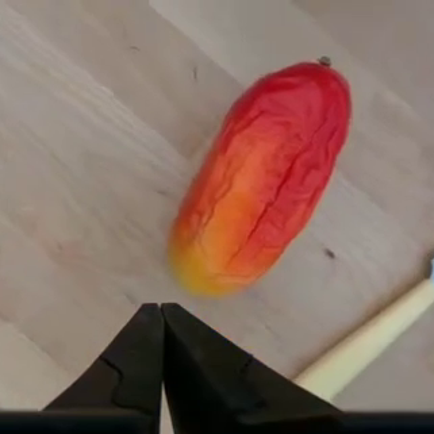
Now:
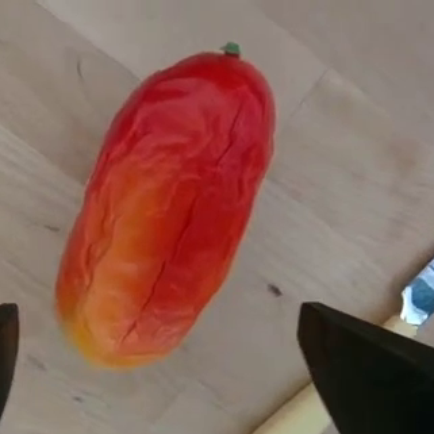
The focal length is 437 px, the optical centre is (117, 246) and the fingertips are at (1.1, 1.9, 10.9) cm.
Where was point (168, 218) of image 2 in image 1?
[274, 172]
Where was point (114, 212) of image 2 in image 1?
[235, 166]
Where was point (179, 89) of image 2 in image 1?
[289, 84]
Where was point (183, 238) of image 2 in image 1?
[282, 188]
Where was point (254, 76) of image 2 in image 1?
[342, 79]
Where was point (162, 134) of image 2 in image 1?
[275, 113]
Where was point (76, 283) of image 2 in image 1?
[195, 220]
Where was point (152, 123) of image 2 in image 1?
[268, 106]
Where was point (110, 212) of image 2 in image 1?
[231, 166]
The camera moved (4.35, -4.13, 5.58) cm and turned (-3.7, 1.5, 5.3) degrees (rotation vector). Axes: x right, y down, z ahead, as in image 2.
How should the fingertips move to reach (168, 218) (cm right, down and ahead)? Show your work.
Match in image 1: (274, 172)
Lens distortion: small
Corrected for the turn = (274, 172) rotated by (3.7, -1.5, -5.3) degrees = (255, 130)
Parallax in y = 130 - 218 = -88 px
Pixels from centre = 130 - 246 = -116 px
Depth = (focal length * move down - pixels from centre * move ahead) / parallax = (437 * (-4.13) - (-116) * 5.58) / (-88) = (-1804.81 - (-647.28)) / (-88) = -1157.53 / (-88) = 13.2 cm
Right of the camera = (x - centre x) * depth / focal length = (168 - 117) * 13.2 / 437 = 1.5 cm
Down from the camera = (y - centre y) * depth / focal length = (218 - 246) * 13.2 / 437 = -0.8 cm
Offset = (right, down, depth) - fingertips = (1.5, -0.8, 13.2) - (1.1, 1.9, 10.9) = (0.4, -2.7, 2.3) cm
Between the fingers? no
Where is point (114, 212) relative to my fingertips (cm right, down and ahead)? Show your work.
Match in image 1: (235, 166)
Lens distortion: small
Corrected for the turn = (235, 166) rotated by (3.7, -1.5, -5.3) degrees = (215, 127)
Parallax in x = 215 - 114 = 101 px
Pixels from centre = 215 - 117 = 98 px
Depth = (focal length * move right - pixels from centre * move ahead) / parallax = (437 * 4.35 - 98 * 5.58) / 101 = (1900.95 - 546.84) / 101 = 1354.11 / 101 = 13.4 cm
Right of the camera = (x - centre x) * depth / focal length = (114 - 117) * 13.4 / 437 = -0.1 cm
Down from the camera = (y - centre y) * depth / focal length = (212 - 246) * 13.4 / 437 = -1.0 cm
Offset = (right, down, depth) - fingertips = (-0.1, -1.0, 13.4) - (1.1, 1.9, 10.9) = (-1.2, -2.9, 2.5) cm
Between the fingers? no
